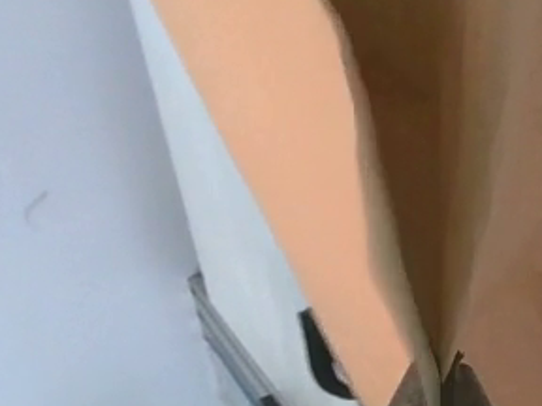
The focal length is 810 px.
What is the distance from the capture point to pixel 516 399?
8.77 inches

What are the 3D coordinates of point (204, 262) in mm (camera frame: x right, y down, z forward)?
(-57, 56, 775)

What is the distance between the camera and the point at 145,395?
89.0cm

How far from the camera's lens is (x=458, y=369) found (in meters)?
0.130

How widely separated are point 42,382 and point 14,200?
19.0cm

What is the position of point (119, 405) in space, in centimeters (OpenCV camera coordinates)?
(-15.3, 21.2, 88.3)

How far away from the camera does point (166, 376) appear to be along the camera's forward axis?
89.2 centimetres

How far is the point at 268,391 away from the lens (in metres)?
0.696

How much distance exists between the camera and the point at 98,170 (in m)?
0.791

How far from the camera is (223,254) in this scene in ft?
2.246

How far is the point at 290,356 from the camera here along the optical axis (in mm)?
592

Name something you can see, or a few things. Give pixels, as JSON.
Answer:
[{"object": "peach paper", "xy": [296, 111]}]

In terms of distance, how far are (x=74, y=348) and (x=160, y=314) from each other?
87 mm

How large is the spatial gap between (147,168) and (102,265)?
104mm
